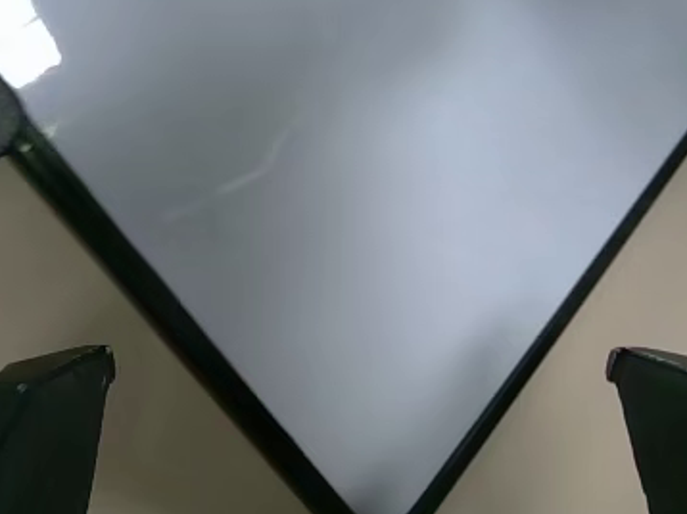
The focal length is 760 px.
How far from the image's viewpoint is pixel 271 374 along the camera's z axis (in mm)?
106

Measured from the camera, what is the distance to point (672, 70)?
172mm

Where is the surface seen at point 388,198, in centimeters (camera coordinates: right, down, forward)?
(0.7, -0.9, 12.5)

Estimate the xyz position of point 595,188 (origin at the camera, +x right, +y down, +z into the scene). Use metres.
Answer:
(0.049, -0.013, 0.152)

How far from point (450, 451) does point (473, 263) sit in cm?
3.3

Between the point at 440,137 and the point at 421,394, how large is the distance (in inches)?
1.76

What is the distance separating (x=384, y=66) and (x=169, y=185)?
1.82 inches

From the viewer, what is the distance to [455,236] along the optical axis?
0.13 metres

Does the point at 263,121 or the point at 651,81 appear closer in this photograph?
the point at 263,121

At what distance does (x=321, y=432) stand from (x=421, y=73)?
0.211 feet

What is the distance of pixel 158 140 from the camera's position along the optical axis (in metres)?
0.10

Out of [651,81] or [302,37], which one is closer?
[302,37]

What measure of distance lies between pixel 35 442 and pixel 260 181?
5.3 centimetres

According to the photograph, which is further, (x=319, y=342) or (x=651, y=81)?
(x=651, y=81)

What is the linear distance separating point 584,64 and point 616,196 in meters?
0.03

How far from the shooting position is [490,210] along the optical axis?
0.448ft

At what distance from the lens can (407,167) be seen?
0.421ft

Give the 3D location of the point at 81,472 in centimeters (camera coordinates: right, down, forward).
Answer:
(-3.0, 2.5, 8.5)

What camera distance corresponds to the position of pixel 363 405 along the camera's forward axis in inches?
4.51

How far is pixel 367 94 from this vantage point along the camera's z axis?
4.96 inches

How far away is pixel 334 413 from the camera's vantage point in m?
0.11
